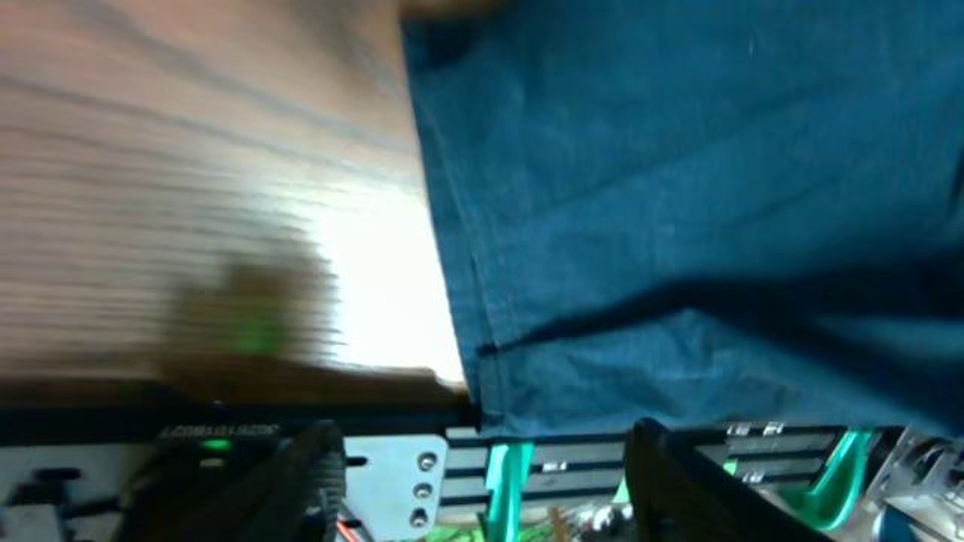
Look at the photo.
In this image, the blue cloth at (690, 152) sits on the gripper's right.
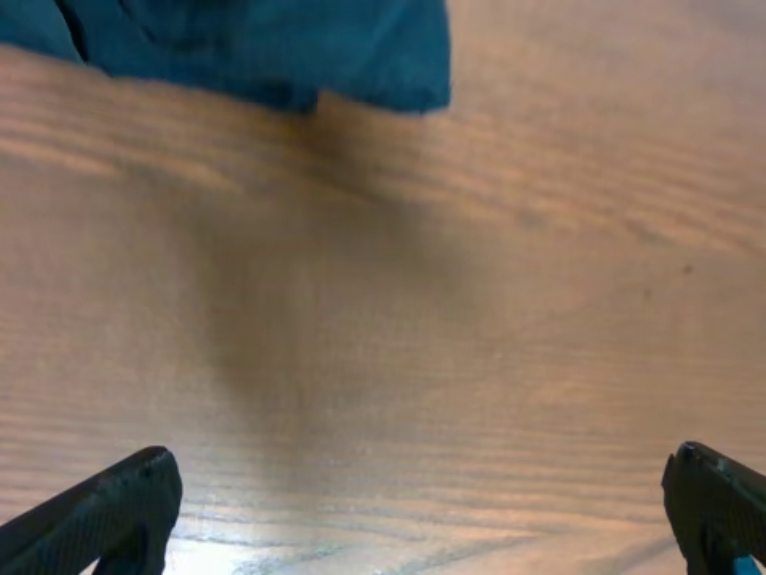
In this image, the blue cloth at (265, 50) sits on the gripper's left.
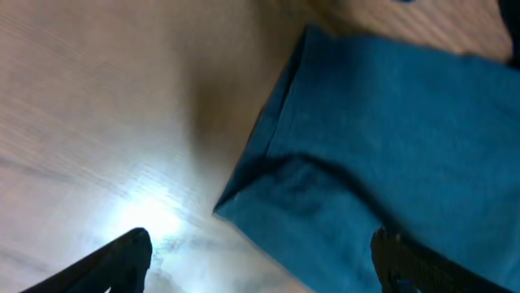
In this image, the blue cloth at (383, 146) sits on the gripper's right.
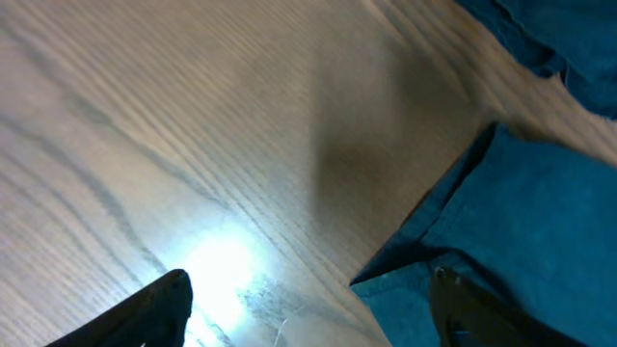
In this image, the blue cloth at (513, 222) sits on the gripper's right.
